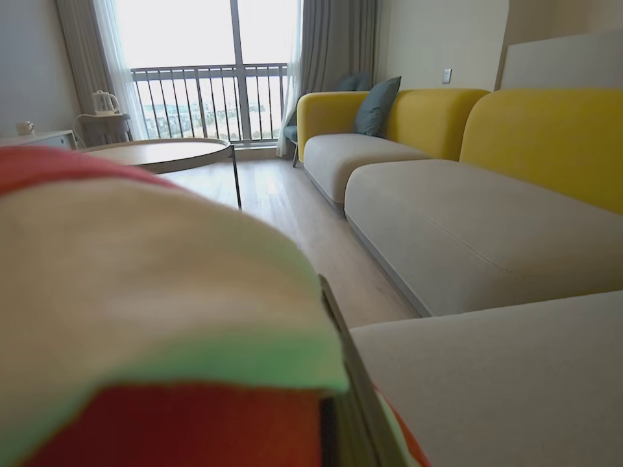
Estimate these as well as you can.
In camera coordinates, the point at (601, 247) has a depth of 66.7 cm.
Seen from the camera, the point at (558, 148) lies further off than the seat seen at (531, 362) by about 73.1 cm.
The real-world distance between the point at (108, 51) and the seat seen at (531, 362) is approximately 386.6 cm.
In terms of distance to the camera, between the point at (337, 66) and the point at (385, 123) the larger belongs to the point at (337, 66).
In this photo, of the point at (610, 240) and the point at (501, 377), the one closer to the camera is the point at (501, 377).
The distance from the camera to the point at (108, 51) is 293.3 cm.
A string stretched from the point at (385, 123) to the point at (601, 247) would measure 189.2 cm.
